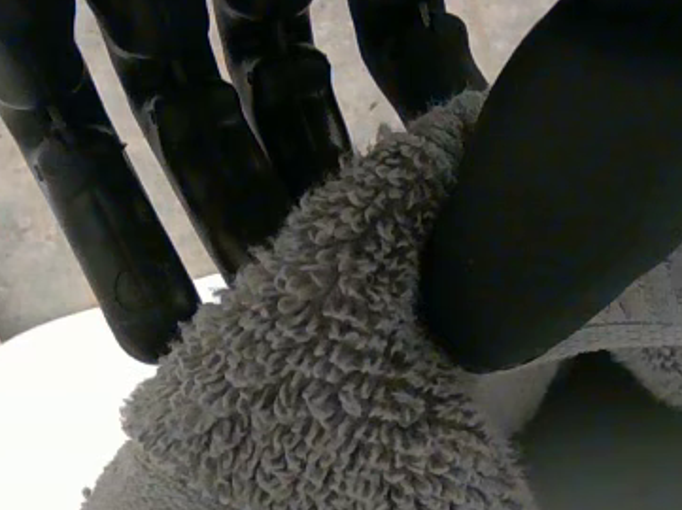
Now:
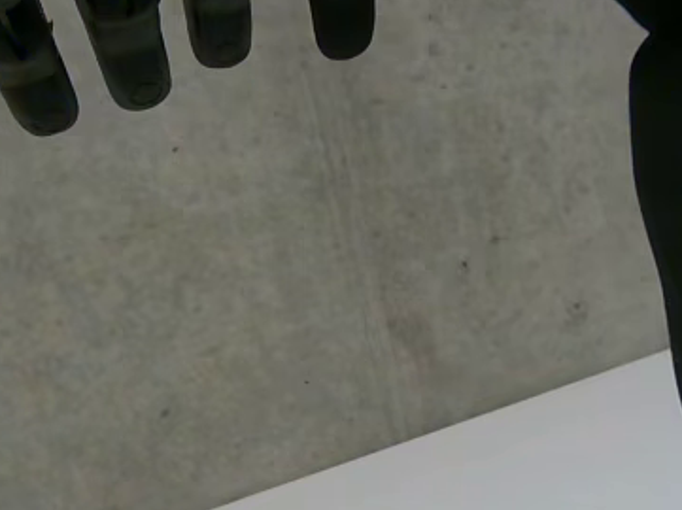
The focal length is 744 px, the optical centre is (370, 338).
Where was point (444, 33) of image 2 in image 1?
out of view
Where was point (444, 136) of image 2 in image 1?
out of view
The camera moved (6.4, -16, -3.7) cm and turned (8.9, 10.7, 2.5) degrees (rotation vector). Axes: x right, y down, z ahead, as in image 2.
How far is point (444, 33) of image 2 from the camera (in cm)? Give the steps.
In image 1: out of view, so can't triangulate
Depth by eye ≈ 67.4 cm
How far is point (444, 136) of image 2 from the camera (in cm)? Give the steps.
In image 1: out of view, so can't triangulate
Depth by eye ≈ 69.2 cm
